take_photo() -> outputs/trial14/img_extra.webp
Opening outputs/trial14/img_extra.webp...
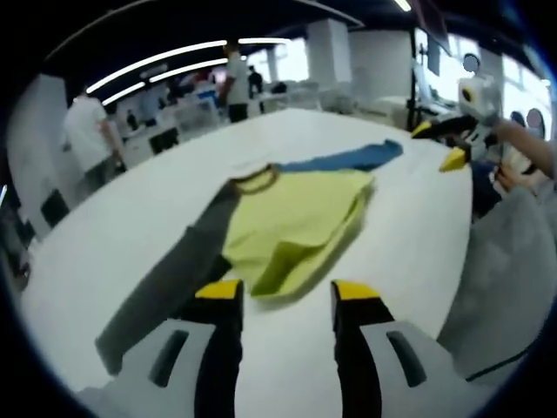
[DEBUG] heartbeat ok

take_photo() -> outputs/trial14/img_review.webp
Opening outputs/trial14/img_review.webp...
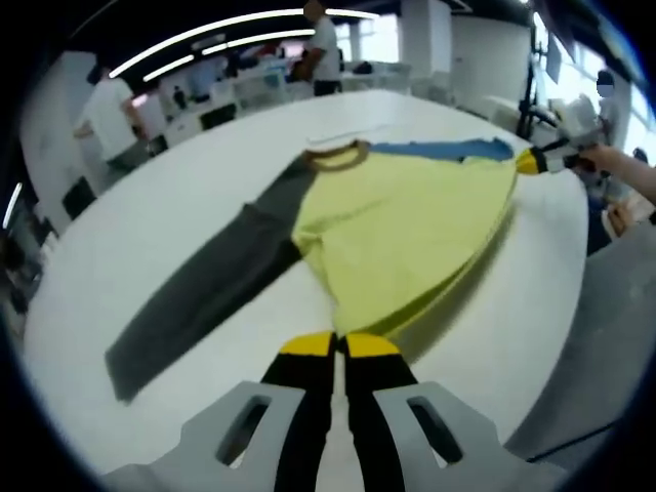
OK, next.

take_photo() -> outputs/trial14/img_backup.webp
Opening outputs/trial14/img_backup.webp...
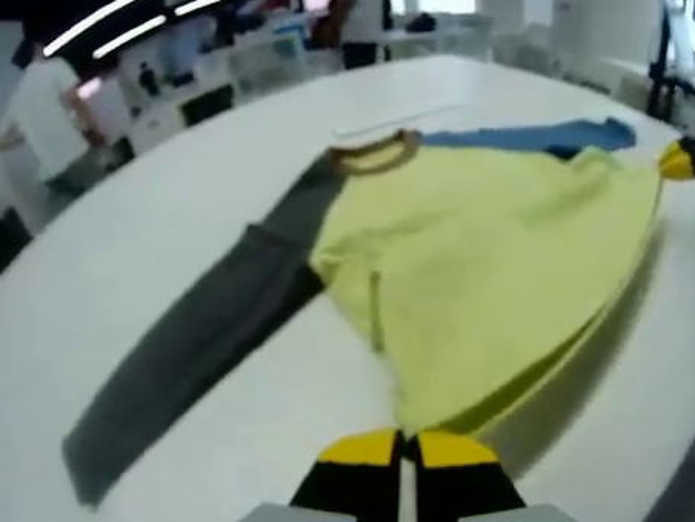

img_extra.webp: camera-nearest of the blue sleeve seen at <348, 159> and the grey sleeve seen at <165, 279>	The grey sleeve
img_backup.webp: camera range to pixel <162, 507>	15.1 centimeters
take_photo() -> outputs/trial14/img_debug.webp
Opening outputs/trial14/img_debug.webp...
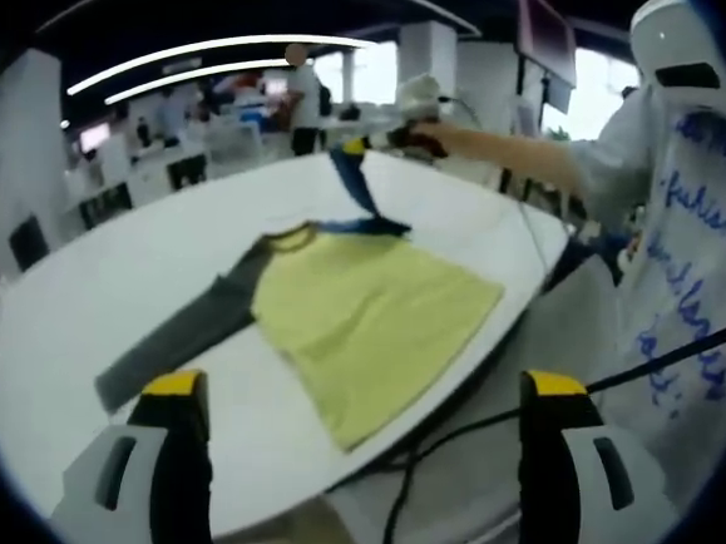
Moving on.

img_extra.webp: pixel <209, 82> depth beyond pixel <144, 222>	389.6 centimeters
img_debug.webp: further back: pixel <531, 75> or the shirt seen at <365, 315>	Pixel <531, 75>
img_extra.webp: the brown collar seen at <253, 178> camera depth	43.0 centimeters
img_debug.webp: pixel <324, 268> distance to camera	49.3 centimeters
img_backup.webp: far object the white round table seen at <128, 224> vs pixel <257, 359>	The white round table seen at <128, 224>
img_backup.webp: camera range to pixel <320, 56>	204.1 centimeters
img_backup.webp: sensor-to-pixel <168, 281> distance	32.4 centimeters
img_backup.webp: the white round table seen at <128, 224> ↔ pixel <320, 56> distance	211.0 centimeters
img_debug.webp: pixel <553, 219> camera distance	71.4 centimeters
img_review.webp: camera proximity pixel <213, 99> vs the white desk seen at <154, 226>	The white desk seen at <154, 226>
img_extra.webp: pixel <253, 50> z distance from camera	444.2 centimeters
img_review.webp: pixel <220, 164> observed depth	43.8 centimeters
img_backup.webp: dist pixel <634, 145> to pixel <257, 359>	65.1 centimeters
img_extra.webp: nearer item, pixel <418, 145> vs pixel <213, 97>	Pixel <418, 145>
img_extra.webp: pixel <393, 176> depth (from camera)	40.4 centimeters
